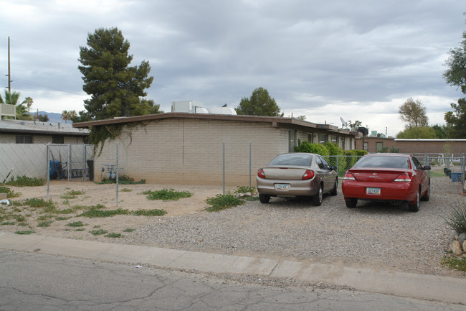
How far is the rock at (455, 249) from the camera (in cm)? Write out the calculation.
Endpoints: (455, 240), (455, 255)
Physical span: about 24.3 cm
Span in pixels = 255 - 240 = 15 px
Focal length: about 380 px
Depth = focal length * physical span / span in pixels = 380 * 24.3 / 15 = 615.6 cm
